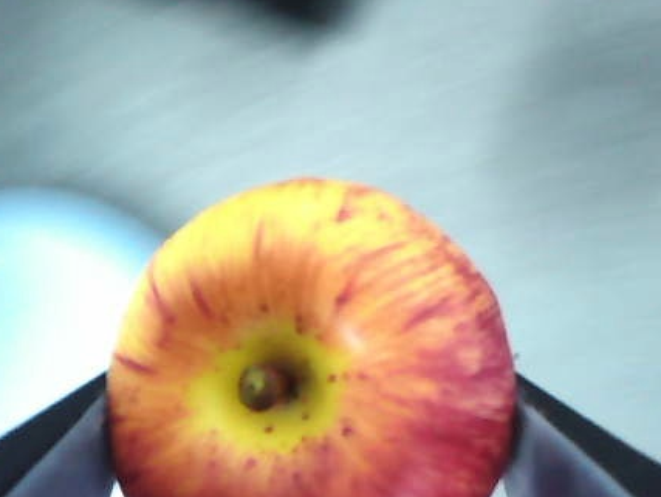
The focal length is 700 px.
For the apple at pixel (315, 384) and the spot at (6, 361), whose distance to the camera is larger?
The spot at (6, 361)

